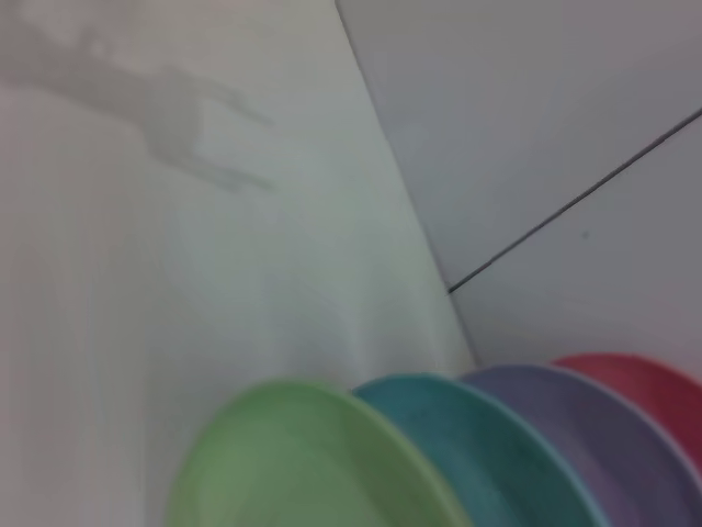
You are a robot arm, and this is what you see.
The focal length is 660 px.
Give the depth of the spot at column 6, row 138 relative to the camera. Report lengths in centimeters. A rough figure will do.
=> 39 cm.
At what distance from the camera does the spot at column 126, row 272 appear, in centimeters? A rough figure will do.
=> I'd say 39 cm.
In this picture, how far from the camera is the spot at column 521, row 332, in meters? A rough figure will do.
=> That's 0.50 m.
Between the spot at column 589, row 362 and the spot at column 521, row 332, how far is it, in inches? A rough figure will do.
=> That's roughly 3 in.
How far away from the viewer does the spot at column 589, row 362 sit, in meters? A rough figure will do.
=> I'd say 0.44 m.
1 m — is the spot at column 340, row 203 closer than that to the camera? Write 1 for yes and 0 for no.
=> 1
